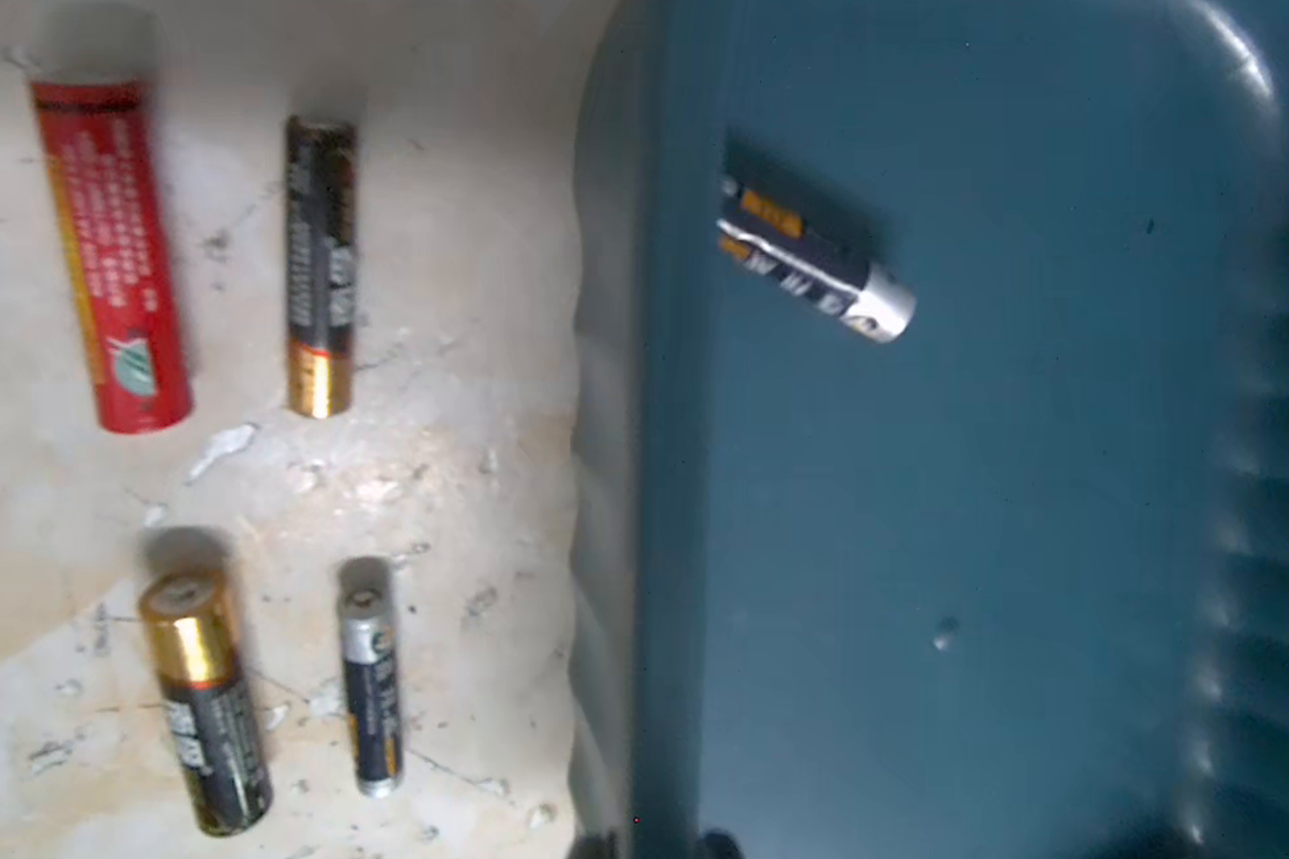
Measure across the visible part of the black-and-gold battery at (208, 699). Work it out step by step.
Actual span: about 5.0 cm
Endpoints: (176, 573), (243, 831)
Apparent span = sqrt((243 - 176)^2 + (831 - 573)^2) = 267 px
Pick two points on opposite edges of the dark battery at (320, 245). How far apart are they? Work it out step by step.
Actual span: about 4.4 cm
Endpoints: (320, 122), (320, 417)
Apparent span = 417 - 122 = 295 px
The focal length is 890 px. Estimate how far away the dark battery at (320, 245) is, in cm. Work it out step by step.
Depth = focal length * actual span / apparent span = 890 * 4.4 / 295 = 13.3 cm
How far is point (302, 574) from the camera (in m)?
0.16
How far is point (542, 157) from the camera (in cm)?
14.5
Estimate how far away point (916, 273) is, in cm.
14.6
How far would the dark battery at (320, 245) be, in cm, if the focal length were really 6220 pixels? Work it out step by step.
Depth = focal length * actual span / apparent span = 6220 * 4.4 / 295 = 92.8 cm
